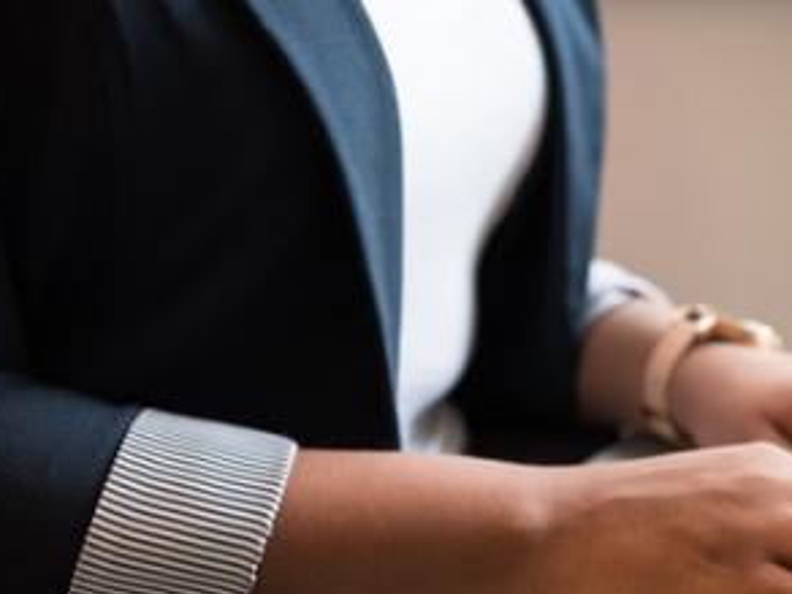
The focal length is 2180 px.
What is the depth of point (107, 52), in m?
0.68
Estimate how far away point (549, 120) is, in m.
0.89
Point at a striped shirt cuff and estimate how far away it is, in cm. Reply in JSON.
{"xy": [172, 554], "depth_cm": 68.6}
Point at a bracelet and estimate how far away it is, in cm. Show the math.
Location: (674, 353)
Opposite edges: (641, 419), (730, 318)
Size in the image = √((730 − 641)² + (419 − 318)²) = 135 px
Actual size ≈ 5.8 cm
Depth = focal length × actual size / size in the image = 2180 × 5.8 / 135 = 93.7 cm
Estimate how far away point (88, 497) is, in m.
0.68
